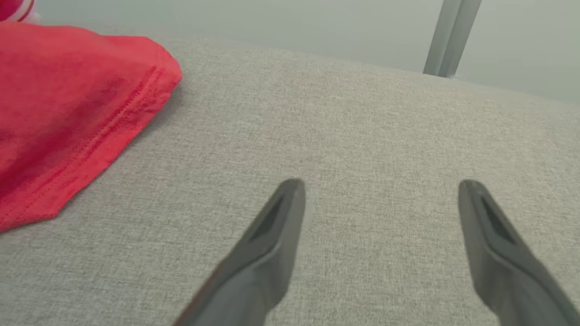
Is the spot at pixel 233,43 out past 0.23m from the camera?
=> yes
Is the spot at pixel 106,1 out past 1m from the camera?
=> no
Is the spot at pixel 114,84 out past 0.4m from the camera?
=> no
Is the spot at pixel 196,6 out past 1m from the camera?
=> no
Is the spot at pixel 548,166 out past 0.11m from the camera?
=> yes
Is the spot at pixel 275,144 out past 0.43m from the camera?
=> no
